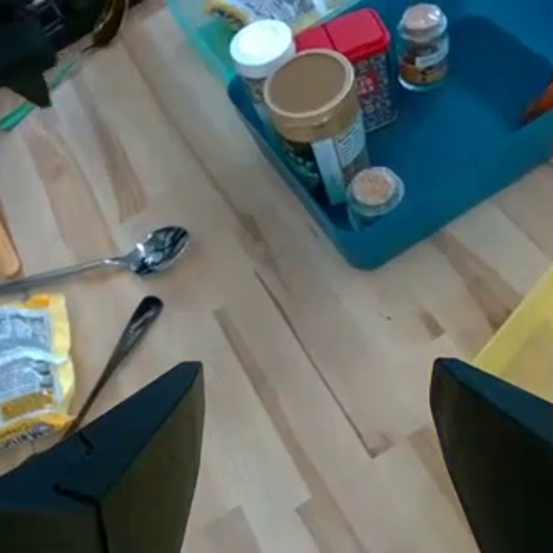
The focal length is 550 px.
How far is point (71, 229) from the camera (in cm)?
49.2
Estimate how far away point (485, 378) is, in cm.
9.9
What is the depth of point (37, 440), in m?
0.399
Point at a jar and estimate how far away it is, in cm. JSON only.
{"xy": [426, 52], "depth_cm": 42.7}
